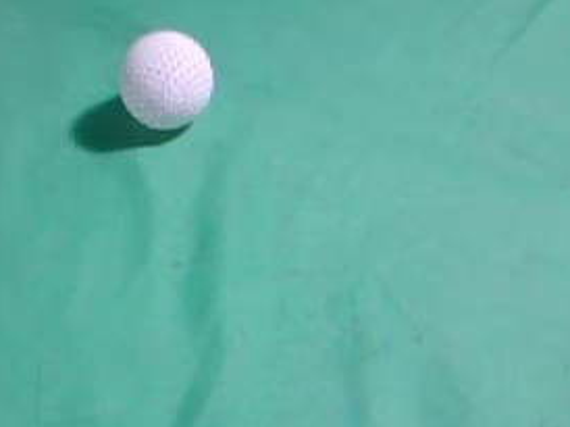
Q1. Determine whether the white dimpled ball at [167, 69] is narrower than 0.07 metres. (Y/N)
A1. Y

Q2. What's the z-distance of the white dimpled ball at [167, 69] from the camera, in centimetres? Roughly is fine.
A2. It's 43 centimetres away.

